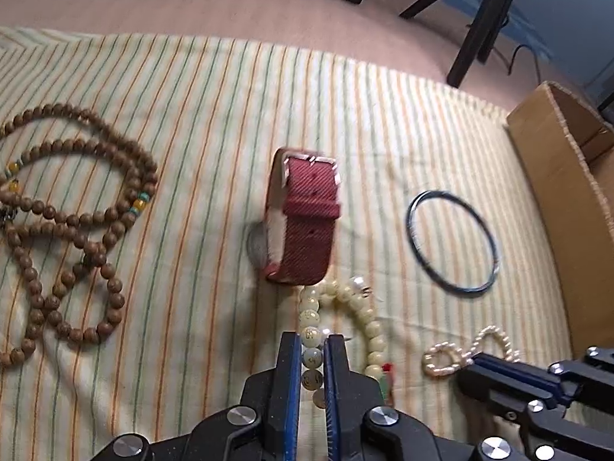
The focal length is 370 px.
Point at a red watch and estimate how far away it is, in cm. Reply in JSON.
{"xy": [303, 208], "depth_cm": 12.5}
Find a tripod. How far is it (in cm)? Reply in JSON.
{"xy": [490, 26], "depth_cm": 27.2}
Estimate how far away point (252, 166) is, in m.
0.19
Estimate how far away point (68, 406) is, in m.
0.11
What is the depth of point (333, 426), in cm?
7.8
